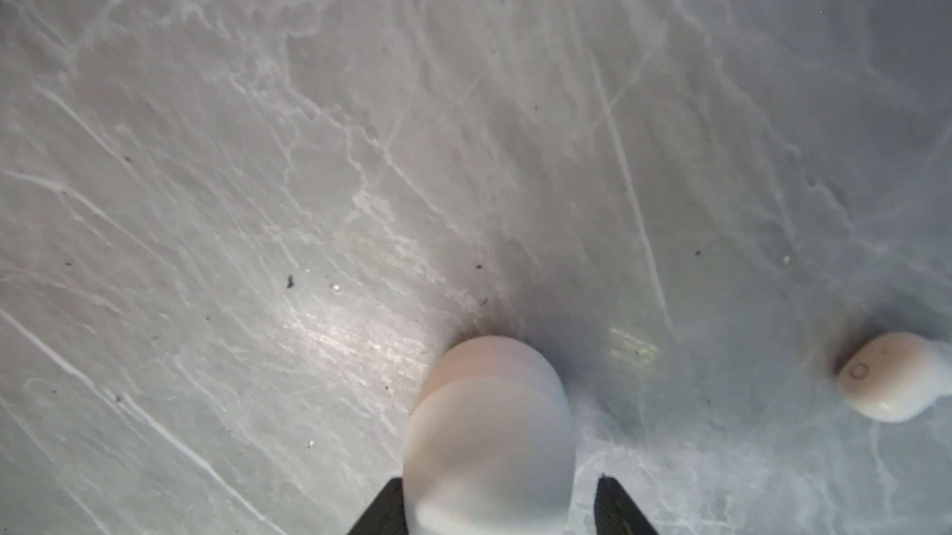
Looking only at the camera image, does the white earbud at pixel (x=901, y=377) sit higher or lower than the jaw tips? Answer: The white earbud at pixel (x=901, y=377) is higher in the camera image.
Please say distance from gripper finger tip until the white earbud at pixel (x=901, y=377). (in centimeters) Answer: About 10.1 centimeters straight-line.
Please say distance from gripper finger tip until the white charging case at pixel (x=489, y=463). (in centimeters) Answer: About 2.4 centimeters straight-line.
